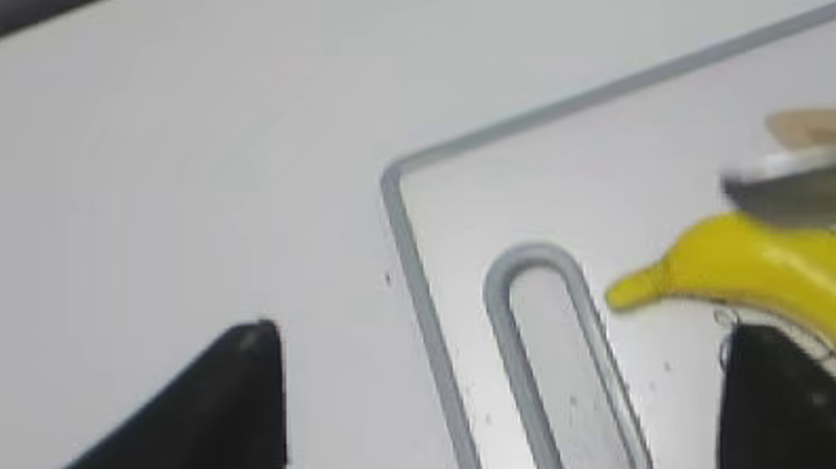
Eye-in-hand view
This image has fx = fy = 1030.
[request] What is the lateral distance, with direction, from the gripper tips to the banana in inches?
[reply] About 4.6 in right.
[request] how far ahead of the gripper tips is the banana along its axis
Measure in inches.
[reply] 8.9 in in the pointing direction.
